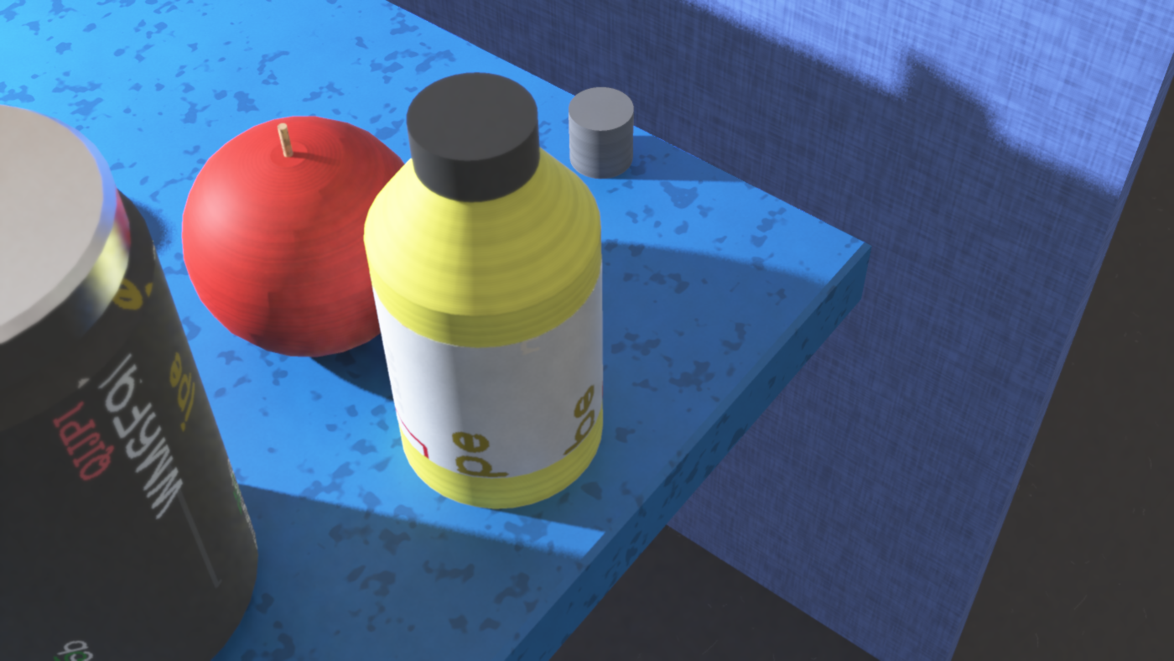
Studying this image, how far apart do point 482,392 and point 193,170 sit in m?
0.182

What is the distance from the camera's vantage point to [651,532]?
1.387 ft

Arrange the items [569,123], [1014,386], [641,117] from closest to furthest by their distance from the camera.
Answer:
[569,123] → [1014,386] → [641,117]

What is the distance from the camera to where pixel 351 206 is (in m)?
0.395

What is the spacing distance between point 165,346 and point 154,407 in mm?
13

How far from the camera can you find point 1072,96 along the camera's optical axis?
739mm

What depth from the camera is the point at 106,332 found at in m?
0.284

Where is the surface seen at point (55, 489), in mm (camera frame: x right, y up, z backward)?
(-106, -32, -290)

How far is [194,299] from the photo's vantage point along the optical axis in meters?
0.453

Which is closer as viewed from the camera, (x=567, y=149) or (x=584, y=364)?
(x=584, y=364)

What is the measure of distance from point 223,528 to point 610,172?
19.2 centimetres

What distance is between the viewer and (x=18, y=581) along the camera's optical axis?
12.07 inches

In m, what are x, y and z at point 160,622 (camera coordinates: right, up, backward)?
(-0.100, -0.069, -0.341)

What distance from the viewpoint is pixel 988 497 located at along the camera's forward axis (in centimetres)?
98.9

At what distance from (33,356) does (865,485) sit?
86.7 cm

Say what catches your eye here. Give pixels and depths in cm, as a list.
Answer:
- bottle (489, 298): 33.8 cm

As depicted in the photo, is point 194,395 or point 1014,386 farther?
point 1014,386

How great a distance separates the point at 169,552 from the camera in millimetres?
329
